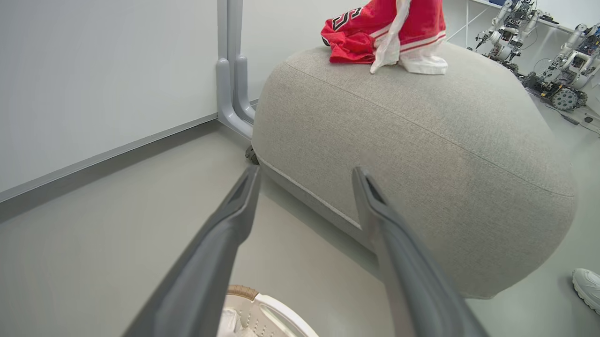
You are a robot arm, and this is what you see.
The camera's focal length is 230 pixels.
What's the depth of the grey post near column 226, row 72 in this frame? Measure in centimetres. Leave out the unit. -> 62.9
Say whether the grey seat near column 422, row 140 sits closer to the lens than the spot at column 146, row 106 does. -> yes
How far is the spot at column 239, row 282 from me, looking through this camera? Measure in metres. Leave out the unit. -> 0.417
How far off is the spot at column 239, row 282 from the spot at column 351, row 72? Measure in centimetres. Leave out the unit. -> 43.1
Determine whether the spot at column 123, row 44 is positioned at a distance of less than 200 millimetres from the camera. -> no
